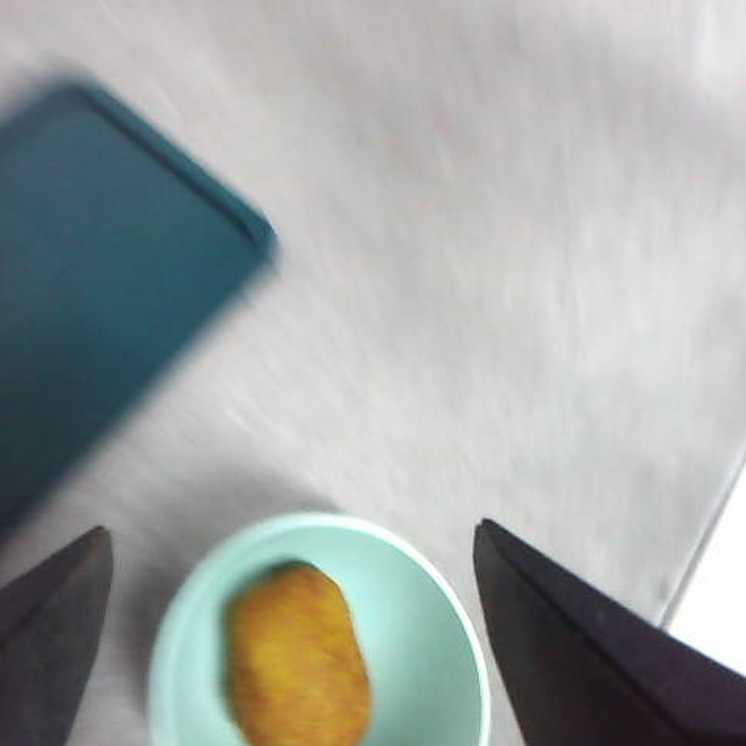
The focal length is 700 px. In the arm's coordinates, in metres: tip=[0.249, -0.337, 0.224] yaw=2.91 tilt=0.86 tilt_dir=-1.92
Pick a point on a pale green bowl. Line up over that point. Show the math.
Pale green bowl: pixel (420, 648)
Going straight down, the gripper lands at: (241, 655)
Offset right in the picture ≈ 0.076 m
Offset up in the picture ≈ 0.006 m
Picture right, in the arm's axes = (cos(yaw), sin(yaw)) = (cos(2.91), sin(2.91)) = (-0.973, 0.230)
Picture up, in the arm's axes = (-sin(yaw), cos(yaw)) = (-0.230, -0.973)
Move = offset right · picture right + offset up · picture up = 0.076 · (-0.973, 0.230) + 0.006 · (-0.230, -0.973) = (-0.075, 0.012) m
New position = tip + move = (0.249, -0.337) + (-0.075, 0.012) = (0.174, -0.325) m
Length of the move = √((-0.075)² + 0.012²) = 0.076 m
Already lined up (within 0.02 m)? 0.076 ≥ 0.02, so no
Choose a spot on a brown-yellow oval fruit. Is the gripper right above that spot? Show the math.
Brown-yellow oval fruit: pixel (300, 687)
Going straight down, the gripper lands at: (241, 655)
Offset right in the picture ≈ 0.022 m
Offset up in the picture ≈ -0.011 m
Picture right, in the arm's axes = (cos(yaw), sin(yaw)) = (cos(2.91), sin(2.91)) = (-0.973, 0.230)
Picture up, in the arm's axes = (-sin(yaw), cos(yaw)) = (-0.230, -0.973)
Move = offset right · picture right + offset up · picture up = 0.022 · (-0.973, 0.230) + (-0.011) · (-0.230, -0.973) = (-0.019, 0.016) m
New position = tip + move = (0.249, -0.337) + (-0.019, 0.016) = (0.230, -0.321) m
Length of the move = √((-0.019)² + 0.016²) = 0.025 m
Lined up (within 0.02 m)? 0.025 ≥ 0.02, so no
